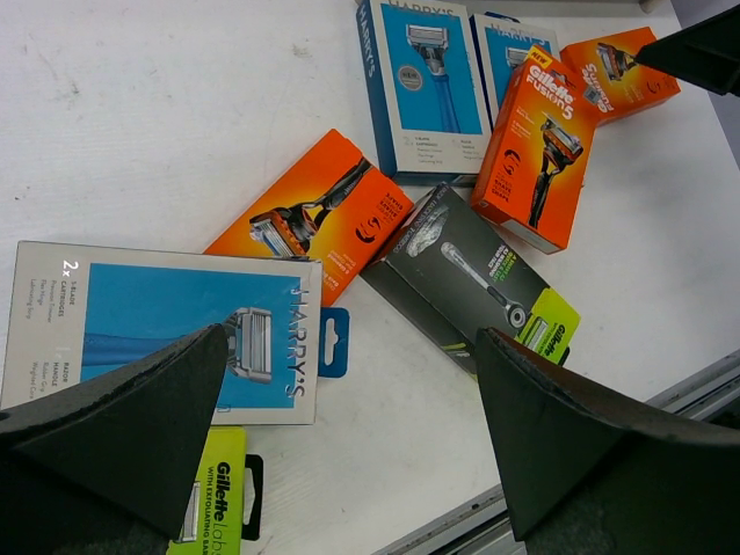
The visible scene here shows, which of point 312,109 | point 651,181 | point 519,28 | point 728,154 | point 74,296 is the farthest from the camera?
point 728,154

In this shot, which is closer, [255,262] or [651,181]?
[255,262]

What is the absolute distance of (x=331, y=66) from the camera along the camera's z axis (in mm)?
438

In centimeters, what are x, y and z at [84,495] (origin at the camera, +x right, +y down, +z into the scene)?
(-4.7, 3.6, 7.3)

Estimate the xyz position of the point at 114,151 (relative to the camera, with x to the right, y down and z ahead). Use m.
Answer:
(-0.198, -0.098, 0.349)

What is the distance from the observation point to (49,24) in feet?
1.149

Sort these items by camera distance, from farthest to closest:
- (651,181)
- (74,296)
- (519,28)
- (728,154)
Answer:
(728,154), (651,181), (519,28), (74,296)

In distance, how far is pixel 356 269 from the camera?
14.82 inches

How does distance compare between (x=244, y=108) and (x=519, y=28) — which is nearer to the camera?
(x=244, y=108)

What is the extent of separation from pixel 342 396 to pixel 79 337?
7.70 inches

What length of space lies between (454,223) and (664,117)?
442 millimetres

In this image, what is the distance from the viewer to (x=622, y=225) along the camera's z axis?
54.6 centimetres

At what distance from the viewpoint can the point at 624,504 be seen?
6.5 centimetres

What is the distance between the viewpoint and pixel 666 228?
0.575 metres

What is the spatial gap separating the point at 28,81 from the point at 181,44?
119 millimetres

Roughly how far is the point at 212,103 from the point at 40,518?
38.0 centimetres

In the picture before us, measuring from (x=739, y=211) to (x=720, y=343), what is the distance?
209 millimetres

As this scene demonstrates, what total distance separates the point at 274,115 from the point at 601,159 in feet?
1.303

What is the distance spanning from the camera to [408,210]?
40.7 cm

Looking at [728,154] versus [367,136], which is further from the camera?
[728,154]

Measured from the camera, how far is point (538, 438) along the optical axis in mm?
97

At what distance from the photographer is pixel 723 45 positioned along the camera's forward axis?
0.357 meters

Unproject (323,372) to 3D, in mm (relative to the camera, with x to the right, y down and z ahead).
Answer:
(-33, 68, 324)
